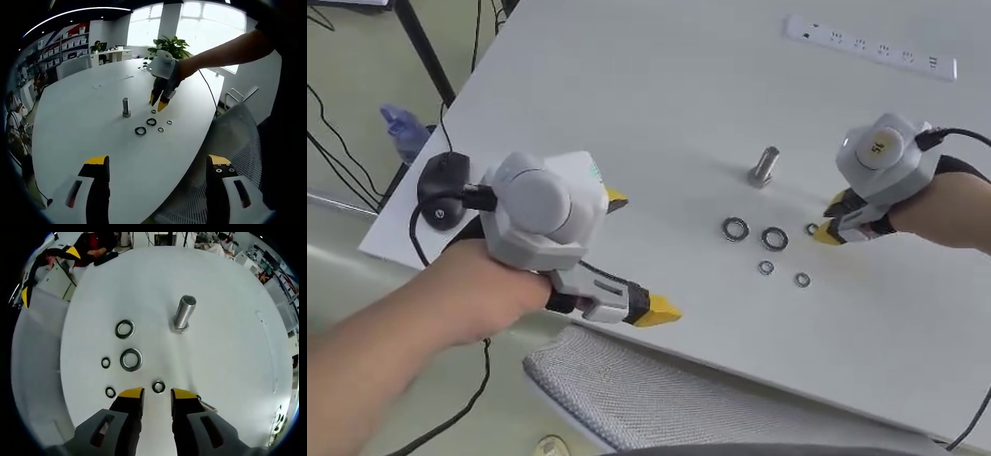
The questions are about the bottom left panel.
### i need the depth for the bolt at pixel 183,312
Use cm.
Roughly 11 cm.

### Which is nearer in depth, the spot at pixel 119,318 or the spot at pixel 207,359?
The spot at pixel 207,359.

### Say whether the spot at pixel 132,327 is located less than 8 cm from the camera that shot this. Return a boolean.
False

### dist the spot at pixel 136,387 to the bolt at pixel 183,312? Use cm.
Roughly 12 cm.

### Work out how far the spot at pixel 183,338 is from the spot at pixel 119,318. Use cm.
Roughly 12 cm.

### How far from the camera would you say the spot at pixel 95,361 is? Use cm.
Roughly 15 cm.

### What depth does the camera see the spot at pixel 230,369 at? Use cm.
Roughly 14 cm.

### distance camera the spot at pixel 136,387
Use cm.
Roughly 14 cm.

